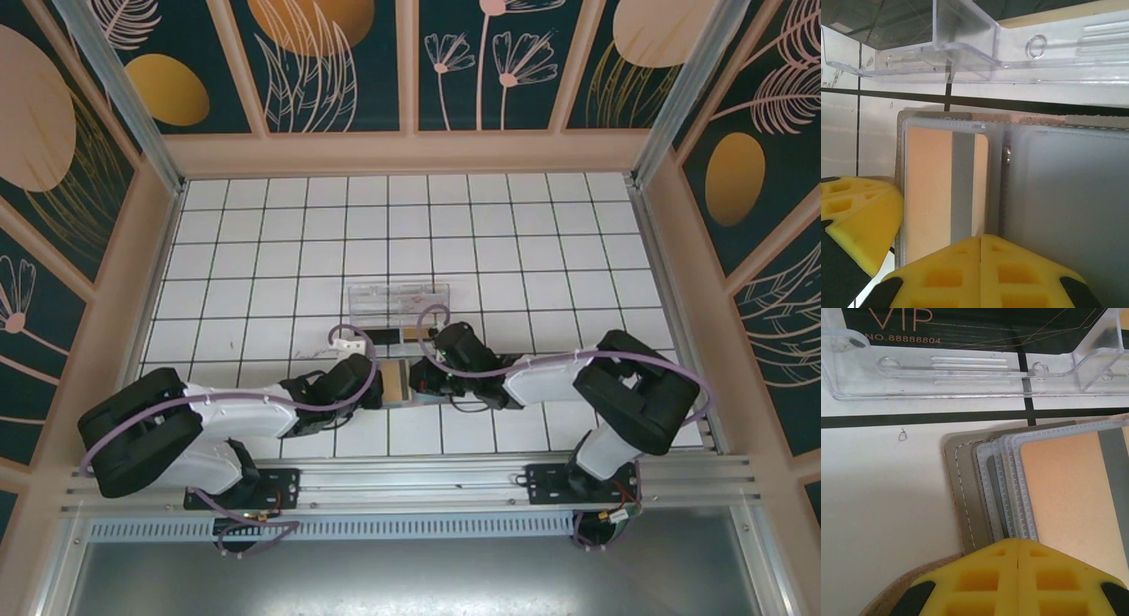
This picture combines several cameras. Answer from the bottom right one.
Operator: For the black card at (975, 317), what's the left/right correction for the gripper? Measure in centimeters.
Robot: Left 1.5 cm.
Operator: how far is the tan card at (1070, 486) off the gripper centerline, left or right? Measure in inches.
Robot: Right 0.8 in.
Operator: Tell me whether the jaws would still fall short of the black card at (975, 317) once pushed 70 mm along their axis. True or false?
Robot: False.
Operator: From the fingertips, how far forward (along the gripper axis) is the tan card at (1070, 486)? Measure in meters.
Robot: ~0.015 m.
